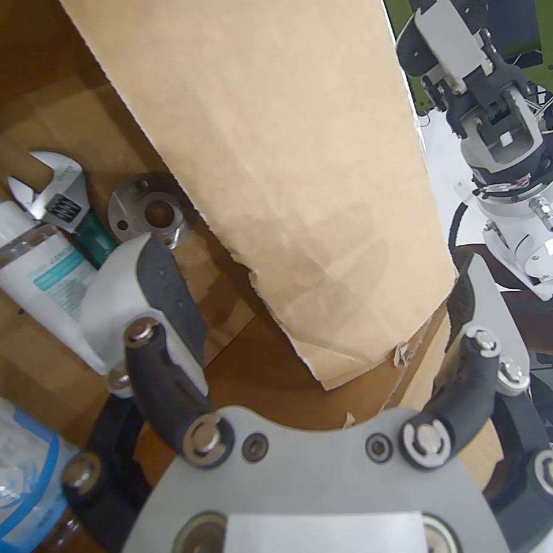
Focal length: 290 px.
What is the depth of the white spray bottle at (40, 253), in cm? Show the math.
True span ≈ 4.1 cm
Opposite edges: (5, 292), (60, 232)
Span in the image = sqrt((60 - 5)^2 + (292 - 232)^2) = 81 px
Depth = focal length * true span / span in the image = 290 * 4.1 / 81 = 14.7 cm
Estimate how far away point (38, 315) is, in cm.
15.3
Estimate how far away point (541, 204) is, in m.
0.224
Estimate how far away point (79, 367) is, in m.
0.180
